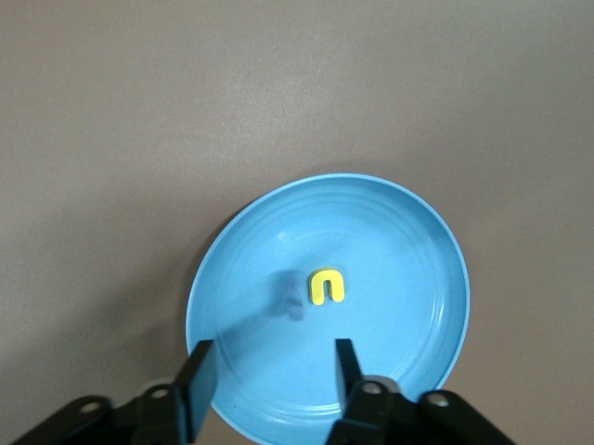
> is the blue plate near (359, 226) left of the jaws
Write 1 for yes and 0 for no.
0
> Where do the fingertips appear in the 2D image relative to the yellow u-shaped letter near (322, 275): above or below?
Below
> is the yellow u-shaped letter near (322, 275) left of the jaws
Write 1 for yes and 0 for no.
0
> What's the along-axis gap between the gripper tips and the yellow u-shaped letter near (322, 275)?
About 88mm
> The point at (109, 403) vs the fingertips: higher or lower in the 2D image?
Lower
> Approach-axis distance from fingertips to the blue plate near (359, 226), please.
About 97mm
